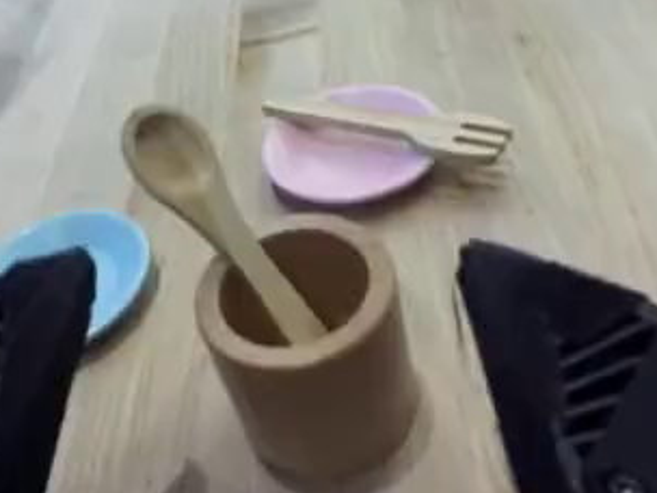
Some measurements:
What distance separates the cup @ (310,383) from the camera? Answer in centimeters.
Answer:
20.8 cm
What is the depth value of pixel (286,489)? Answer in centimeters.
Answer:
24.1 cm
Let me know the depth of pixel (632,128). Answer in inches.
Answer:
12.9 in
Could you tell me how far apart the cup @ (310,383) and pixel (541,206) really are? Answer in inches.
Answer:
5.5 in
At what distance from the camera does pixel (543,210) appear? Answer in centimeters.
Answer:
30.6 cm
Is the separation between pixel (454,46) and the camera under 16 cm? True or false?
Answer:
false
